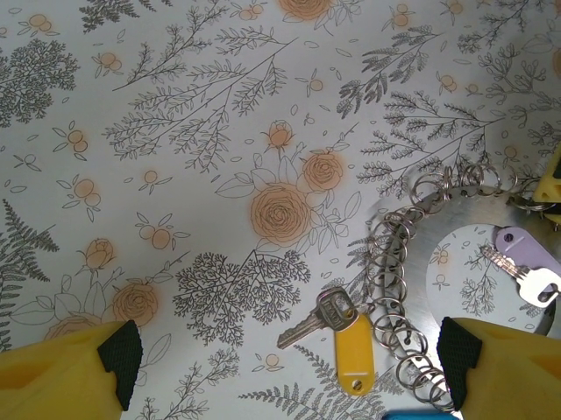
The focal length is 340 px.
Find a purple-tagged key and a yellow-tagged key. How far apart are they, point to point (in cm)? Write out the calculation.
Purple-tagged key: at (514, 242), depth ≈ 23.0 cm
Yellow-tagged key: at (353, 341), depth ≈ 20.8 cm
Offset across the image ≈ 12.8 cm
Depth offset = 23.0 - 20.8 = 2.2 cm
Straight-line distance = √(offset across the image² + depth offset²) = √(12.8² + 2.2²) = 13.0 cm
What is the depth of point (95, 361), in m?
0.073
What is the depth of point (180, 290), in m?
0.211
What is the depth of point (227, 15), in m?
0.254
